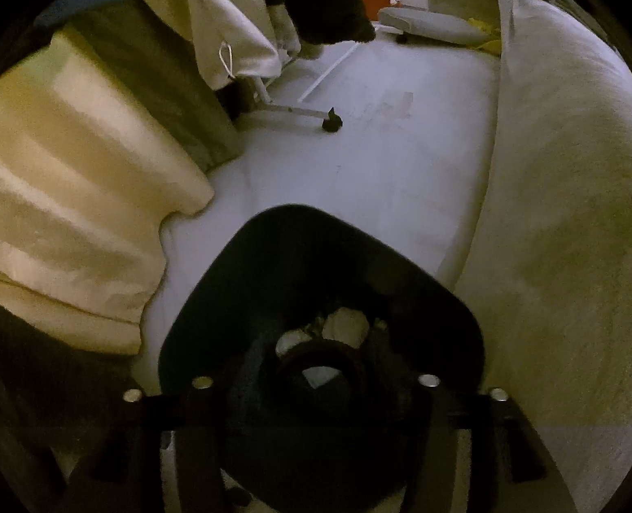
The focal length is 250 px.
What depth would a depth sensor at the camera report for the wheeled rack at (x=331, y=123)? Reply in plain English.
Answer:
55.6 cm, roughly.
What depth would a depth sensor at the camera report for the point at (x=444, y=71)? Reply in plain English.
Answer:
59.4 cm, roughly.
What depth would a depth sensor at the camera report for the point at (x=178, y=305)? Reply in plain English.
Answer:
52.6 cm, roughly.
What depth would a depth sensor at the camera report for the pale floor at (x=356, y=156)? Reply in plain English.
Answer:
53.9 cm, roughly.
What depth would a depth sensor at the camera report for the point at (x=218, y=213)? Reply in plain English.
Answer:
57.5 cm, roughly.
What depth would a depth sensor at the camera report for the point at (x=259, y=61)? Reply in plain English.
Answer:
26.8 cm, roughly.
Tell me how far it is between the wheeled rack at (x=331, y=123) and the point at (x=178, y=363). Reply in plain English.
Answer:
Just about 58.5 cm.
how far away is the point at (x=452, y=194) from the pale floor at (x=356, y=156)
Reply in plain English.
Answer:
Best guess: 22.9 cm.
